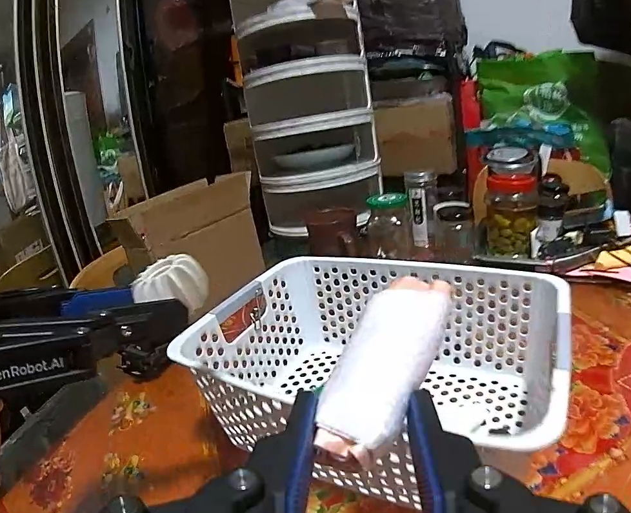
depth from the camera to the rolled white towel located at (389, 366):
121 millimetres
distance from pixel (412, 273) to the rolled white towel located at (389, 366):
283 millimetres
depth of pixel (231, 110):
1294 millimetres
